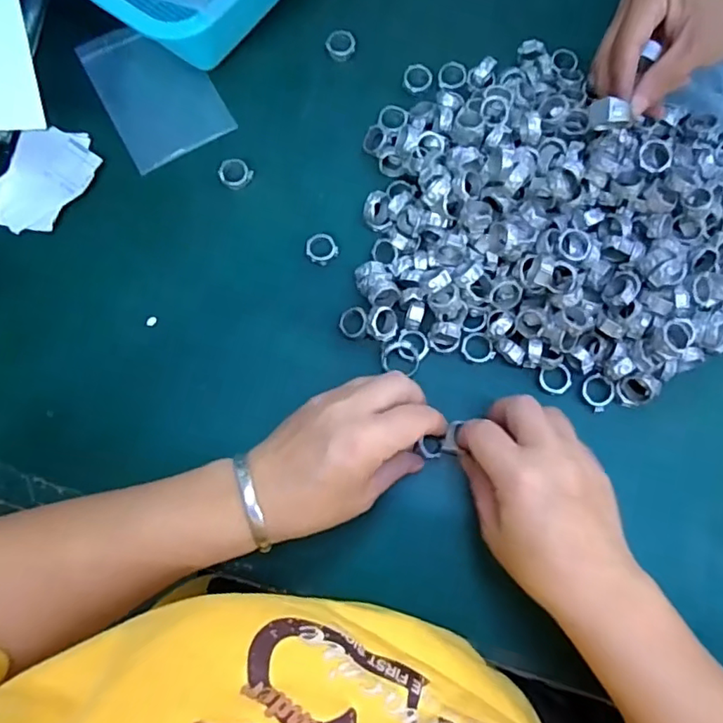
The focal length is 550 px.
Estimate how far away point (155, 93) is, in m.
0.42
